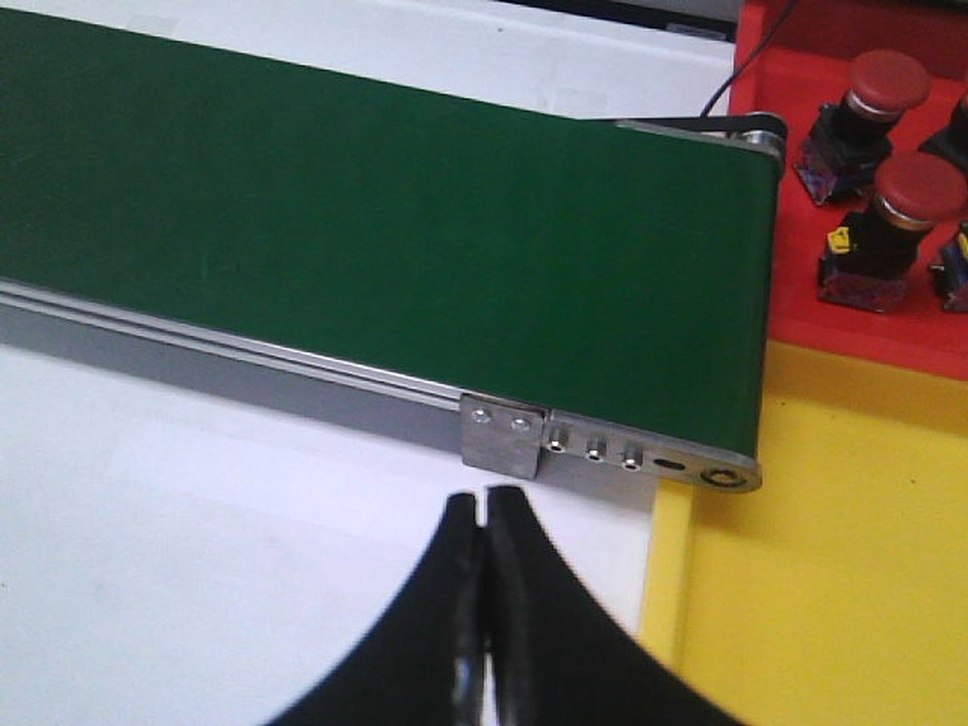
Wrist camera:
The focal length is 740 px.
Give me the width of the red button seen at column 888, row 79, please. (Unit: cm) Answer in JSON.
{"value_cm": 3.6}

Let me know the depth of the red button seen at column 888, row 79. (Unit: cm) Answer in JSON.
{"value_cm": 35.7}

